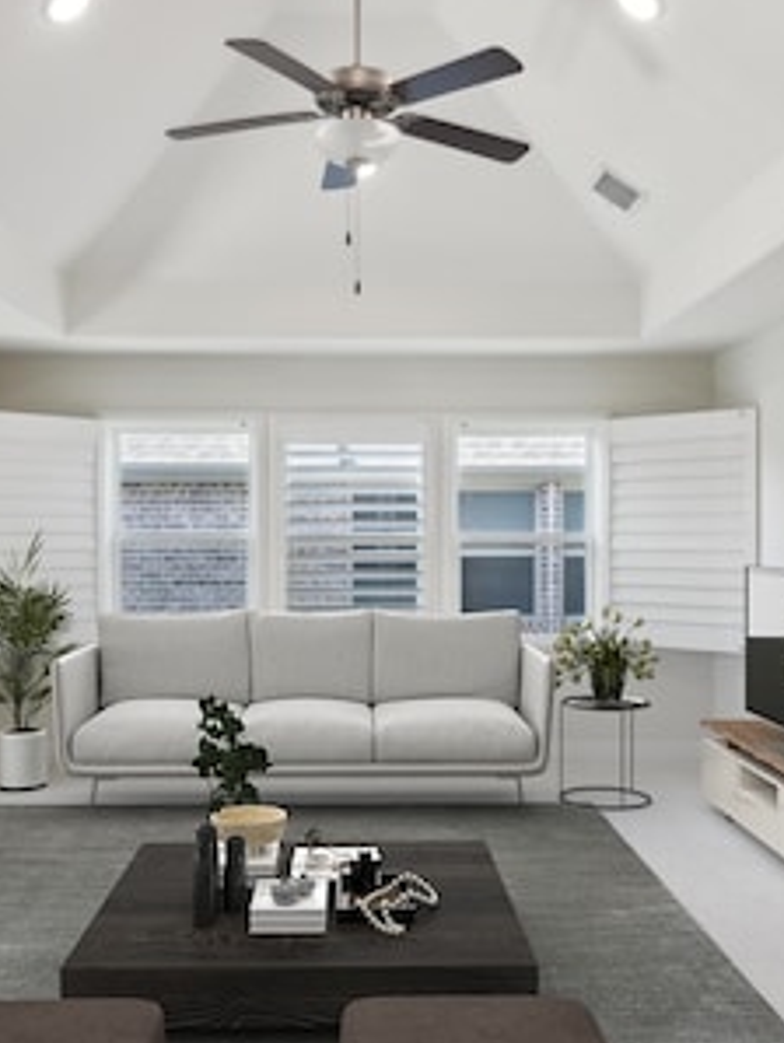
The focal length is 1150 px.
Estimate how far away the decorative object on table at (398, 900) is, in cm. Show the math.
Edge pixels: (369, 926), (428, 880)
Actual span ≈ 22.6 cm
Span in pixels = √((428 − 369)² + (926 − 880)²) = 75 px
Depth = focal length × actual span / span in pixels = 1150 × 22.6 / 75 = 346.5 cm
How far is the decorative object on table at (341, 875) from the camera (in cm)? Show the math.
Edge pixels: (290, 872), (386, 872)
Actual span ≈ 30.6 cm
Span in pixels = 386 − 290 = 96 px
Depth = focal length × actual span / span in pixels = 1150 × 30.6 / 96 = 366.6 cm
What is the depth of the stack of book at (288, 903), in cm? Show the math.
Edge pixels: (247, 907), (332, 907)
Actual span ≈ 24.2 cm
Span in pixels = 332 − 247 = 85 px
Depth = focal length × actual span / span in pixels = 1150 × 24.2 / 85 = 327.4 cm
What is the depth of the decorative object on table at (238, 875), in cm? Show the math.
Edge pixels: (236, 835), (236, 915)
Actual span ≈ 23.9 cm
Span in pixels = 915 − 835 = 80 px
Depth = focal length × actual span / span in pixels = 1150 × 23.9 / 80 = 343.6 cm
